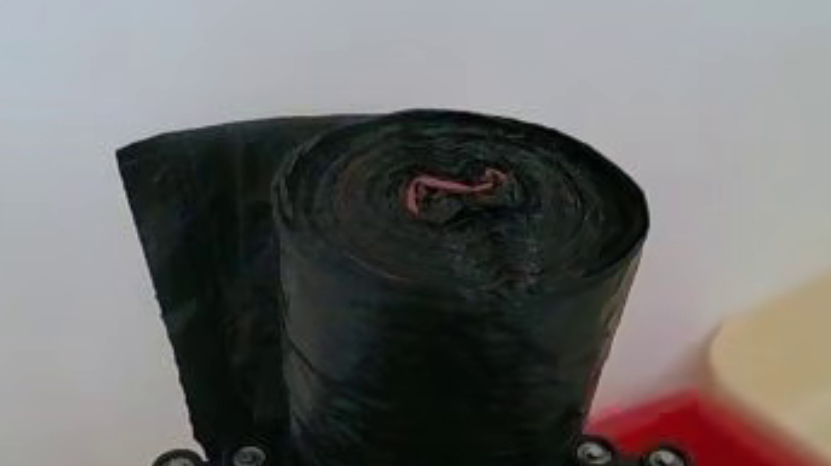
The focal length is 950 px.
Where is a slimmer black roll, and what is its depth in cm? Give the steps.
Pixel: (462, 249)
Endpoints: (283, 345), (607, 345)
Size in the image = 607 - 283 = 324 px
Actual size ≈ 4.6 cm
Distance from the camera = focal length · actual size / size in the image = 950 · 4.6 / 324 = 13.5 cm
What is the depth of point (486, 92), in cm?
37.3
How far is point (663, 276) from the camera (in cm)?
46.3
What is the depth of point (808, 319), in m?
0.521
